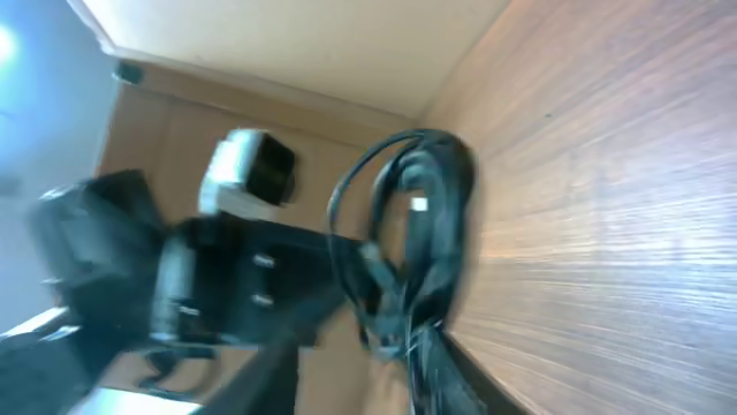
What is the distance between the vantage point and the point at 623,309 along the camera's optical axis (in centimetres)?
25.0

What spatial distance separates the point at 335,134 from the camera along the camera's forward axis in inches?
37.20

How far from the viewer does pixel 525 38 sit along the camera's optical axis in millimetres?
473

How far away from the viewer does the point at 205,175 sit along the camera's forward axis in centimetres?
90.5

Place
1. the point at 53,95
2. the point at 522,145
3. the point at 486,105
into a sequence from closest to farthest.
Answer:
the point at 522,145
the point at 486,105
the point at 53,95

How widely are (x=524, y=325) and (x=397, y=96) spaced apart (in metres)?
0.64

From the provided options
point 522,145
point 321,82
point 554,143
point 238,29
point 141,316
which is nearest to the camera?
point 141,316

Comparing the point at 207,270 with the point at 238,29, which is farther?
the point at 238,29

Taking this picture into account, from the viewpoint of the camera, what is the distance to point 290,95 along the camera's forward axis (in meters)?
0.93

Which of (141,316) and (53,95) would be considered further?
(53,95)

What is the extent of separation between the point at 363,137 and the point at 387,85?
162 millimetres

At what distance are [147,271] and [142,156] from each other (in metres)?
0.80

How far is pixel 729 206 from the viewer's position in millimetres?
200

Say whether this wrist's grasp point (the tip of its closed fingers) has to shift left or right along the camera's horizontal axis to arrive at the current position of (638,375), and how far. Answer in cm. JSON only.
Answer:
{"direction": "right", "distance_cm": 17.0}

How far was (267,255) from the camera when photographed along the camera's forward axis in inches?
7.61

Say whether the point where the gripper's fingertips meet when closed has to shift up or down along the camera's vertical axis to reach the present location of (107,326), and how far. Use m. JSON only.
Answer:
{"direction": "down", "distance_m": 0.041}

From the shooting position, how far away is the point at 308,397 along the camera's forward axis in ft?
2.79

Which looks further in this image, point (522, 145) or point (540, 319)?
point (522, 145)

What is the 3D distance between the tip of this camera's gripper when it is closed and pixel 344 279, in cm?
8.1

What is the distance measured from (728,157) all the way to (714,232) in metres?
0.04

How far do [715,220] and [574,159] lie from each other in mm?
137

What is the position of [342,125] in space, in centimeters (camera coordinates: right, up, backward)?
(-5.6, 20.6, -94.8)

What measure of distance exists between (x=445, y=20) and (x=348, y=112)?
0.38m

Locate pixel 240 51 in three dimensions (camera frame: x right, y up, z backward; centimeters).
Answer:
(-27.0, 33.6, -80.5)

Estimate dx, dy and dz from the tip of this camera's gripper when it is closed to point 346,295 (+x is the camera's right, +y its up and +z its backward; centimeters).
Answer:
(-0.9, -0.8, -8.5)

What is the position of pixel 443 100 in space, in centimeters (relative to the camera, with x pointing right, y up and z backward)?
(16.0, 21.4, -75.7)

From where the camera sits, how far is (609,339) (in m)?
0.26
